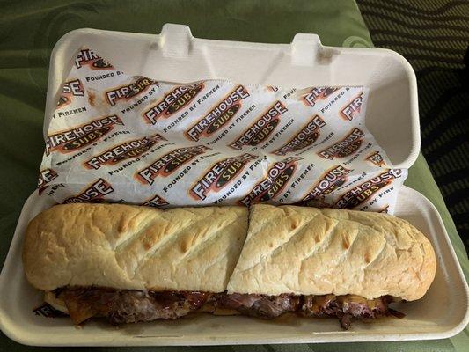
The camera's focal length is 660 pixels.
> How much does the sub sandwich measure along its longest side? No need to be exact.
Around 0.28 m, longest side.
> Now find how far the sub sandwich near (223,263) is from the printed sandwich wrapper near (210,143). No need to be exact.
Just about 0.11 m.
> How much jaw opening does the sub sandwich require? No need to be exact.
0.07 m or so.
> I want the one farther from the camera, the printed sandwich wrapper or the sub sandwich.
Farther: the printed sandwich wrapper
